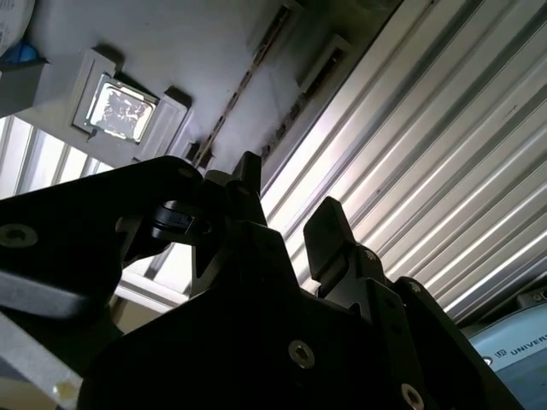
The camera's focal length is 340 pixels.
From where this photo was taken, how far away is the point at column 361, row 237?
In camera coordinates, the point at column 361, row 237 has a depth of 28.2 cm.

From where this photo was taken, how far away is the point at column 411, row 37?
In camera coordinates, the point at column 411, row 37 has a depth of 20.5 cm.

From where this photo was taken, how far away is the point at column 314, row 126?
In camera coordinates, the point at column 314, row 126 has a depth of 23.3 cm.

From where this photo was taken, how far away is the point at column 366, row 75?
In camera coordinates, the point at column 366, row 75 has a depth of 21.6 cm.

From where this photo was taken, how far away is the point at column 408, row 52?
In camera coordinates, the point at column 408, row 52 has a depth of 20.9 cm.

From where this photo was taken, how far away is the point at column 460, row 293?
In camera coordinates, the point at column 460, row 293 has a depth of 31.4 cm.

